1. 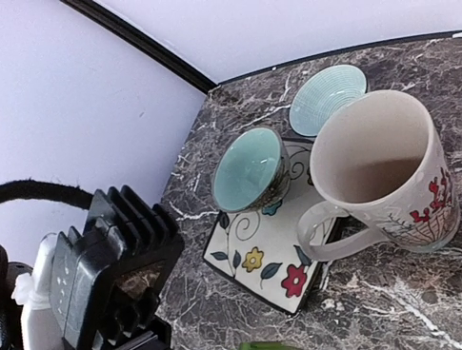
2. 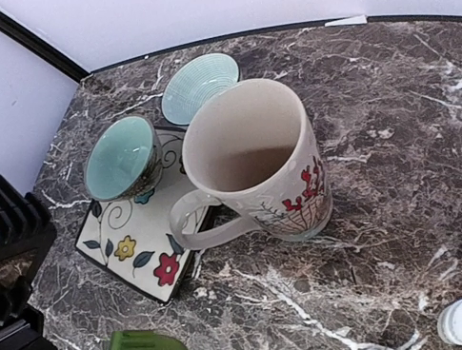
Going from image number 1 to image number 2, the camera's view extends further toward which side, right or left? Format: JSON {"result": "right"}
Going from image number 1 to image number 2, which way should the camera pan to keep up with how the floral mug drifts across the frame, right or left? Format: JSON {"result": "left"}
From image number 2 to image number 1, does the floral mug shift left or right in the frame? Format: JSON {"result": "right"}
